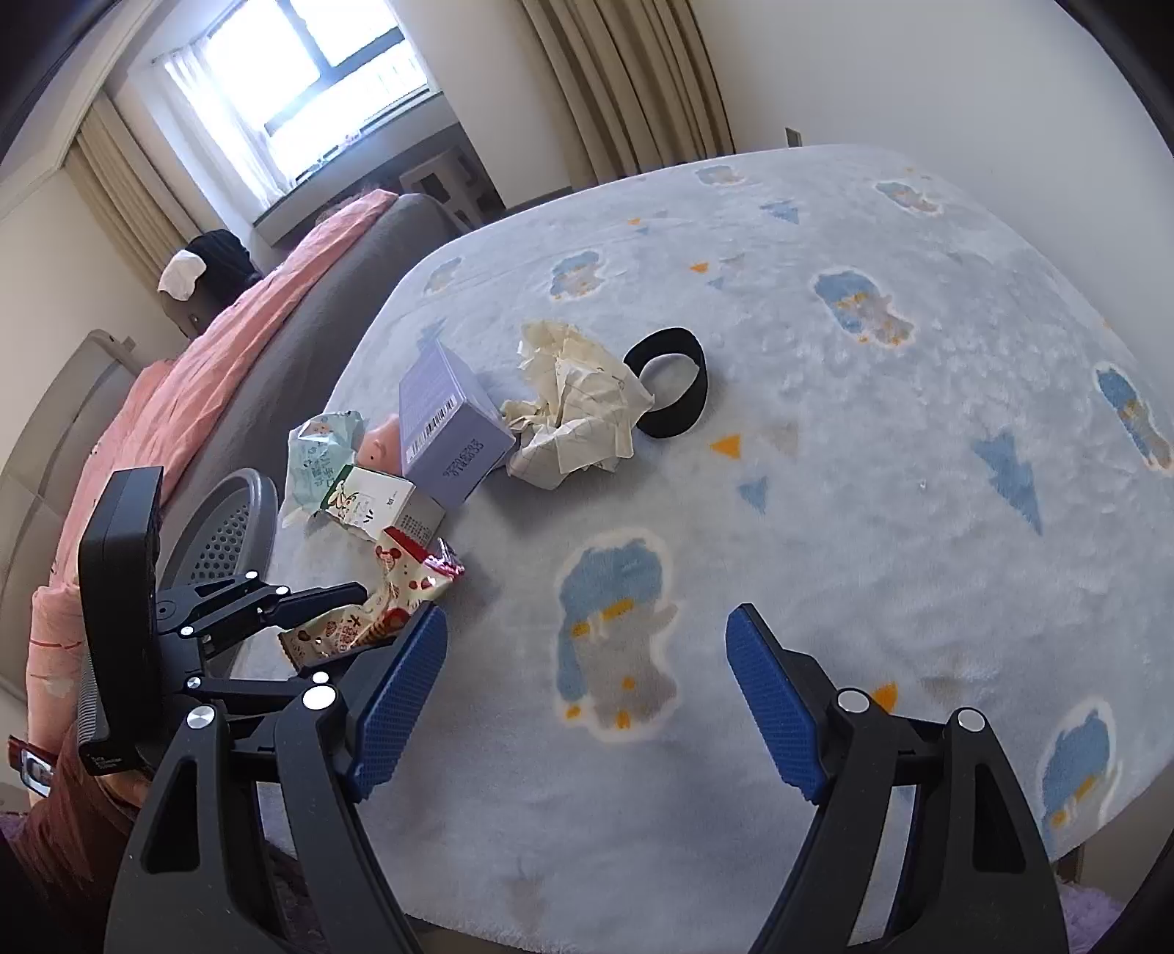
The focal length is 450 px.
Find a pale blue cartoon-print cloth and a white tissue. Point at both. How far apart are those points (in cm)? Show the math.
Pale blue cartoon-print cloth: pixel (923, 461), depth: about 16.3 cm
White tissue: pixel (588, 405), depth: about 19.8 cm
Difference in the image plane: about 15.4 cm
Depth difference = 19.8 - 16.3 = 3.5 cm
Distance = sqrt(difference in the image plane^2 + depth difference^2) = sqrt(15.4^2 + 3.5^2) = 15.8 cm
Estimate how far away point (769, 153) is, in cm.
41.4
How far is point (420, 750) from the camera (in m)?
0.171
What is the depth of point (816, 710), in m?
0.070
